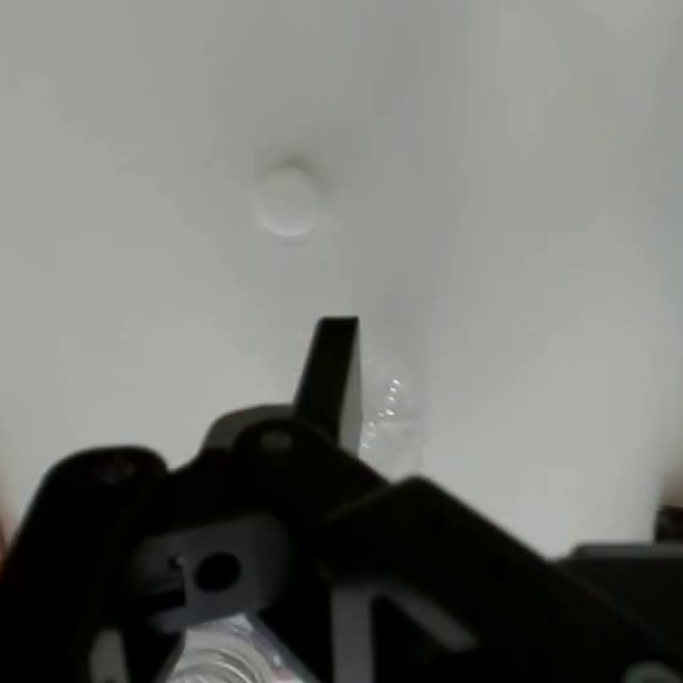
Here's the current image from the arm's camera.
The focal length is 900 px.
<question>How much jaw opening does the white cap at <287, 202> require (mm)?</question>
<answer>31 millimeters</answer>
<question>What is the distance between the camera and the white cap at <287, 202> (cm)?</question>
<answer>39.3 centimeters</answer>
